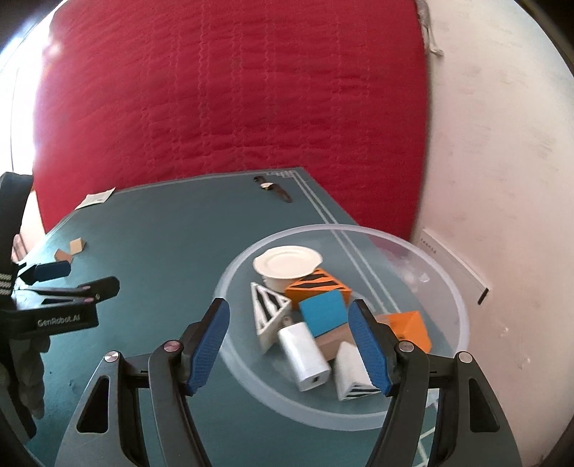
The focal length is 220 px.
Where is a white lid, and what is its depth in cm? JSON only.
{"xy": [291, 261], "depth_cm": 22.0}
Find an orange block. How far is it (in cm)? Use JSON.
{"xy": [319, 281], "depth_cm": 19.0}
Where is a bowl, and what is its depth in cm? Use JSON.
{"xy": [395, 278], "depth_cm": 23.6}
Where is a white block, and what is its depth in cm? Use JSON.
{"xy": [311, 370], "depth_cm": 12.3}
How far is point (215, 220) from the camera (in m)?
0.367
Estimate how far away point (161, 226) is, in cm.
35.3
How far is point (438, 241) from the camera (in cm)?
71.1
